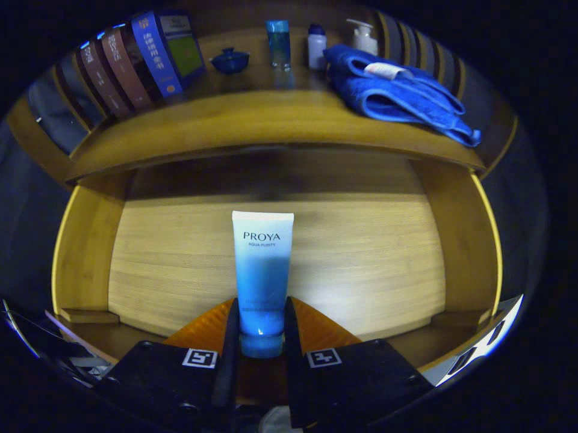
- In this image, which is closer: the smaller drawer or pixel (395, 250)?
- I can't spot any smaller drawer.
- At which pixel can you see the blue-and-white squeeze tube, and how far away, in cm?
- (263, 270), 11.2 cm
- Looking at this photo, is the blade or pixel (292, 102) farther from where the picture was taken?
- I can't tell, because I don't see any blade.
